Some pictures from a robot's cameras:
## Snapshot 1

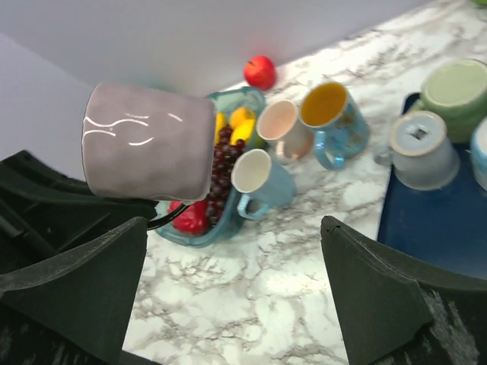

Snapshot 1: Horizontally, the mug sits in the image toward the right.
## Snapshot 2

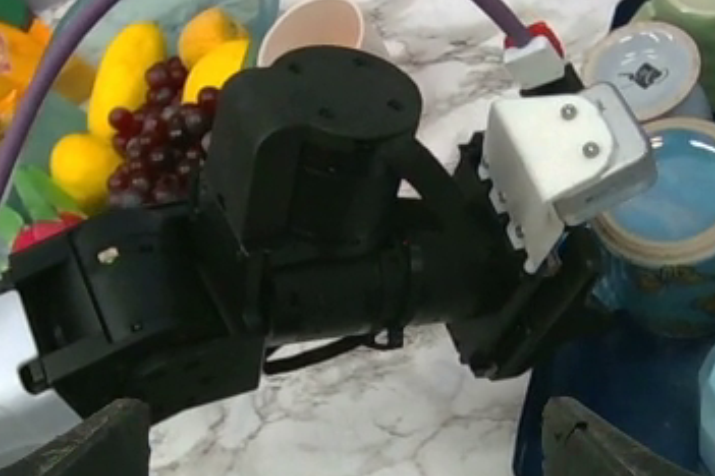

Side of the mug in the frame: right.
